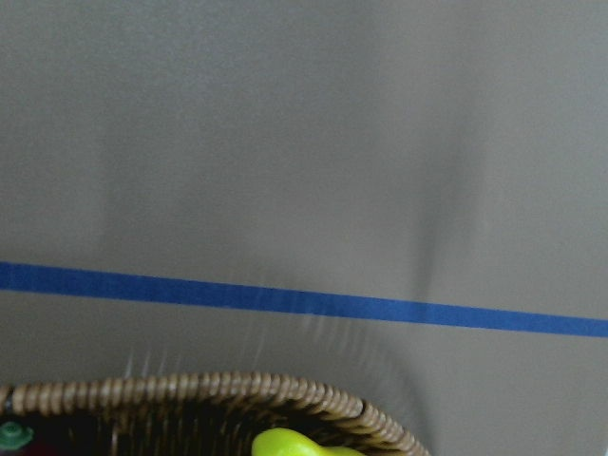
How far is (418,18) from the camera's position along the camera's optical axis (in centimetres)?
18.2

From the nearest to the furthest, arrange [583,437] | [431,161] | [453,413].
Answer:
[431,161], [453,413], [583,437]

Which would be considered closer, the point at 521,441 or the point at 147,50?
the point at 147,50

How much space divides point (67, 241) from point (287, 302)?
86 mm

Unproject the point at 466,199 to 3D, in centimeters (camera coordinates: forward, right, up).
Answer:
(20.2, 7.5, 1.3)

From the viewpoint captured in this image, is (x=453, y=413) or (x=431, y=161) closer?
(x=431, y=161)

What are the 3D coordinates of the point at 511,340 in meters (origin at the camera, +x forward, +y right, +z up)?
(0.223, 0.106, -0.058)

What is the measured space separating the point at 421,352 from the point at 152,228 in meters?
0.13

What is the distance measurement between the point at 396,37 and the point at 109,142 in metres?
0.12

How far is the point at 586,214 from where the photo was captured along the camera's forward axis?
0.23 metres

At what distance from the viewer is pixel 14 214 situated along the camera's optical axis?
0.15m

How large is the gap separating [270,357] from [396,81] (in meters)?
0.13

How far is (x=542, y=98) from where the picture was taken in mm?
206

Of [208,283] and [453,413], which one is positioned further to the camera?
[453,413]

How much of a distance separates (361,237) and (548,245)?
0.10 m

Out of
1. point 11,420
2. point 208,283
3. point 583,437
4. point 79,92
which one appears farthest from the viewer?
point 583,437

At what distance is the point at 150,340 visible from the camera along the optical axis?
6.66 inches

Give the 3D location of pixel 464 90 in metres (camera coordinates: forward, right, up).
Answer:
(0.193, 0.070, 0.060)

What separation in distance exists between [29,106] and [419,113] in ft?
0.48

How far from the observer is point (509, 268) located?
0.22 metres

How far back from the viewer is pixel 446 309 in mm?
209

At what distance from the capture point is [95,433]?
0.15m

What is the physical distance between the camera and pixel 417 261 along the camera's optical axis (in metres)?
0.20
